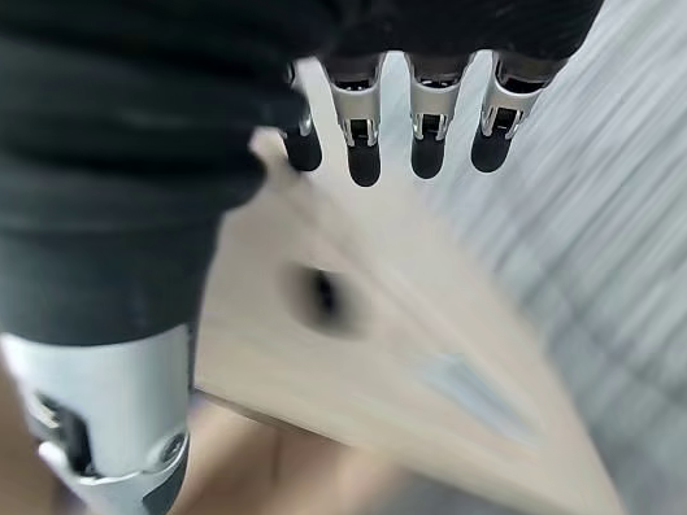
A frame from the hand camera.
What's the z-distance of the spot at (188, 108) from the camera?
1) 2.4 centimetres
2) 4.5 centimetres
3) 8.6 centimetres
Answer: 2) 4.5 centimetres
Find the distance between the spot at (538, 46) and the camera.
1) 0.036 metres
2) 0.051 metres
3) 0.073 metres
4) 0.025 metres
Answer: 3) 0.073 metres
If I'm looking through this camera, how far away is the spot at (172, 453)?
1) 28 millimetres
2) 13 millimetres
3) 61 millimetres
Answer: 3) 61 millimetres
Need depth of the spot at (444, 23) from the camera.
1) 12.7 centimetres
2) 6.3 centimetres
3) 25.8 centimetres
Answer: 2) 6.3 centimetres
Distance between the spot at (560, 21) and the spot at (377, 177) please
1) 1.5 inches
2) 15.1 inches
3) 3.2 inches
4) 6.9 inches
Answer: 3) 3.2 inches
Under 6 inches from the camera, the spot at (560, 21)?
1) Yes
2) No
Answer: 1) Yes
